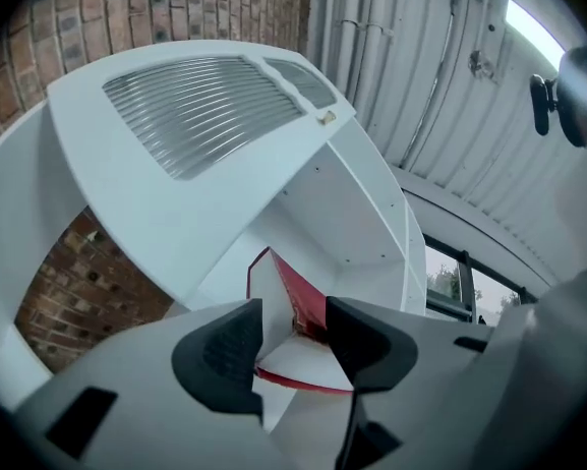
pixel [416, 145] camera distance (millimetres): 1118
pixel [313, 149] camera distance (millimetres): 214
pixel [405, 198] camera distance (millimetres): 564
pixel [361, 158] camera distance (millimetres): 527
pixel [189, 228] camera distance (millimetres): 105
